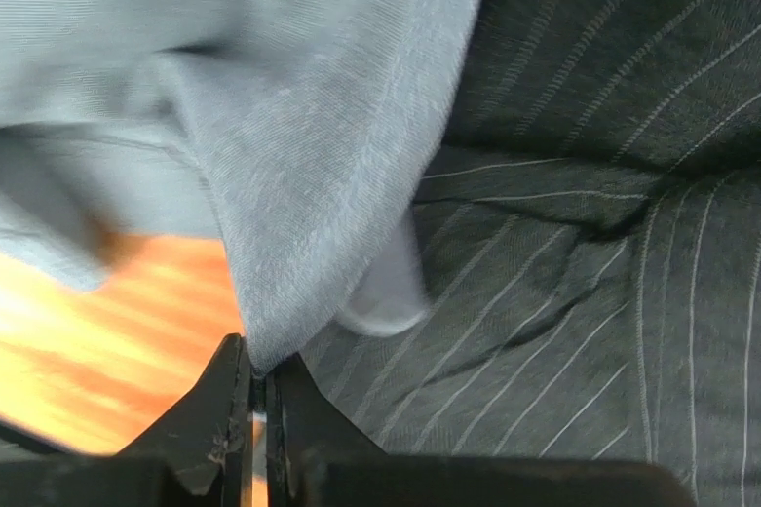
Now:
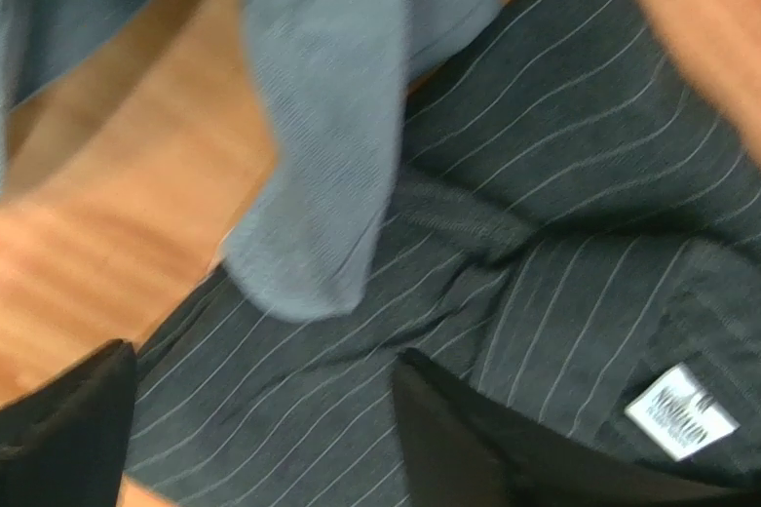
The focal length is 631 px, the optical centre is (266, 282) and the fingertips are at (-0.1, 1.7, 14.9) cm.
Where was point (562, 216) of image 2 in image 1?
[694, 150]
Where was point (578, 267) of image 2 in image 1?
[715, 218]
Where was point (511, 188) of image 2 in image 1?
[612, 131]
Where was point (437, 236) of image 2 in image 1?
[528, 213]
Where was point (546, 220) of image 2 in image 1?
[674, 160]
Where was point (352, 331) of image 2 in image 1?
[463, 335]
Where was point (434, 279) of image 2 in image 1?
[542, 262]
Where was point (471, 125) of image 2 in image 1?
[516, 79]
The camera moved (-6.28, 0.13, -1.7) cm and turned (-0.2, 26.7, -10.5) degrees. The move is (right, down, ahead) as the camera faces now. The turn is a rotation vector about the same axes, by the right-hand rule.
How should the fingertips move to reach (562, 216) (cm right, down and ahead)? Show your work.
Same point in image 1: (694, 150)
Lens distortion: small
With the camera's turn undone = (694, 150) rotated by (0.2, -26.7, 10.5) degrees = (363, 213)
Parallax in x = 363 - 562 = -199 px
Pixels from centre = 363 - 266 = 97 px
Depth = (focal length * move right - pixels from centre * move ahead) / parallax = (631 * (-6.28) - 97 * (-1.7)) / (-199) = (-3962.68 - (-164.9)) / (-199) = -3797.78 / (-199) = 19.1 cm
Right of the camera = (x - centre x) * depth / focal length = (562 - 266) * 19.1 / 631 = 9.0 cm
Down from the camera = (y - centre y) * depth / focal length = (216 - 282) * 19.1 / 631 = -2.0 cm
From the fingertips = (right, down, depth) - fingertips = (9.0, -2.0, 19.1) - (-0.1, 1.7, 14.9) = (9.1, -3.7, 4.2) cm
Would closing now pinch that exact spot? no
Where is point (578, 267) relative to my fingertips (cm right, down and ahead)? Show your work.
Same point in image 1: (715, 218)
Lens distortion: small
With the camera's turn undone = (715, 218) rotated by (0.2, -26.7, 10.5) degrees = (368, 271)
Parallax in x = 368 - 578 = -210 px
Pixels from centre = 368 - 266 = 102 px
Depth = (focal length * move right - pixels from centre * move ahead) / parallax = (631 * (-6.28) - 102 * (-1.7)) / (-210) = (-3962.68 - (-173.4)) / (-210) = -3789.28 / (-210) = 18.0 cm
Right of the camera = (x - centre x) * depth / focal length = (578 - 266) * 18.0 / 631 = 8.9 cm
Down from the camera = (y - centre y) * depth / focal length = (267 - 282) * 18.0 / 631 = -0.4 cm
From the fingertips = (right, down, depth) - fingertips = (8.9, -0.4, 18.0) - (-0.1, 1.7, 14.9) = (9.0, -2.1, 3.1) cm
Would closing now pinch that exact spot? no
